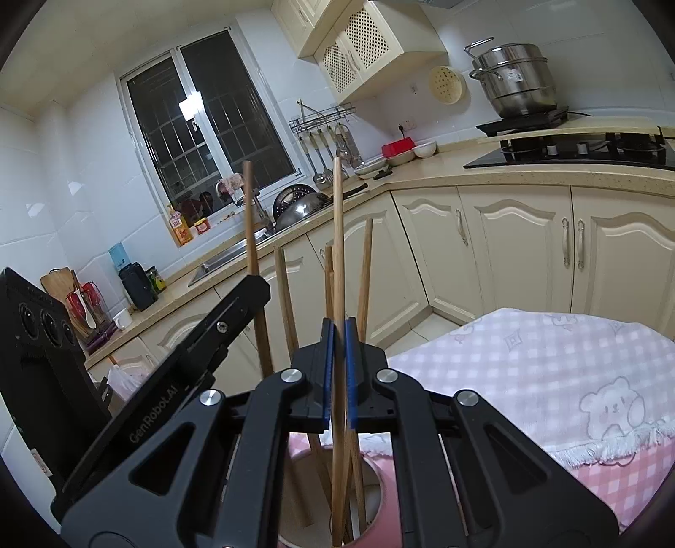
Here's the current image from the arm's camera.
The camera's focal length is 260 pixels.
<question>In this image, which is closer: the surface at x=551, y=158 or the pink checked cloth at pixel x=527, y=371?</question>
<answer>the pink checked cloth at pixel x=527, y=371</answer>
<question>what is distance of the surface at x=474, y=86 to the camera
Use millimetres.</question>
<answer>945 mm</answer>
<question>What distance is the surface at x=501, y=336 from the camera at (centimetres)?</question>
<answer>26.7 cm</answer>
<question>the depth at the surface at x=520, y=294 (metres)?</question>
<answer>0.730 m</answer>
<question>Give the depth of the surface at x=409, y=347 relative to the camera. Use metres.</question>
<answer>1.256 m</answer>
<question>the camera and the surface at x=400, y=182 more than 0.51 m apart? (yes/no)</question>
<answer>yes</answer>
